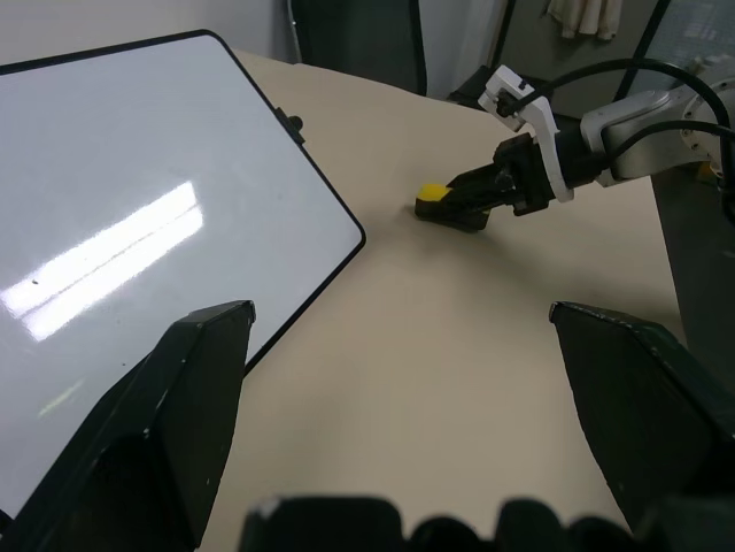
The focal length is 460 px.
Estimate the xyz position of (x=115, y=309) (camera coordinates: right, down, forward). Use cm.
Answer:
(-13.7, 1.7, 23.8)

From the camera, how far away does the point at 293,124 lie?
0.387 meters

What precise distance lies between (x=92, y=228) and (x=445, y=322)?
0.240 m

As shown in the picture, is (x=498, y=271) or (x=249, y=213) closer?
(x=249, y=213)

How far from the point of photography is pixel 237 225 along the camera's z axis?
1.026 ft

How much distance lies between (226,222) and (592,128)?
11.02 inches

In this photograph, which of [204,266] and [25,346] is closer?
[25,346]

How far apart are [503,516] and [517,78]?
36.9 cm

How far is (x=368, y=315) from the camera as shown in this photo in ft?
1.111

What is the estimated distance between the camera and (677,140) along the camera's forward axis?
314 millimetres

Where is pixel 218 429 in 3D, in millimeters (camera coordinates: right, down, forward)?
(-27, 27, 79)

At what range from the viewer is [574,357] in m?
0.093

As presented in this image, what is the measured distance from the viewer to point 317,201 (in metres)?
0.377

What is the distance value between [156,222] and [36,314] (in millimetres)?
84

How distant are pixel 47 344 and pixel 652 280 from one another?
468 mm

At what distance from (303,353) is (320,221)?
0.120 meters

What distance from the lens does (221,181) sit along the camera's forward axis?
1.038ft

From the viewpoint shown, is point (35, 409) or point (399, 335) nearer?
point (35, 409)

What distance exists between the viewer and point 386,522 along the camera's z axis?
0.152 ft

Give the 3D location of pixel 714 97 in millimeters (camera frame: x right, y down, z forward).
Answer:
(218, -115, 284)

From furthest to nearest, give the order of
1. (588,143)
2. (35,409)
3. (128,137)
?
1. (588,143)
2. (128,137)
3. (35,409)

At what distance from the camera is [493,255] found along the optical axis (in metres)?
0.419

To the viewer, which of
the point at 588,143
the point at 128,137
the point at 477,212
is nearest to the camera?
the point at 128,137
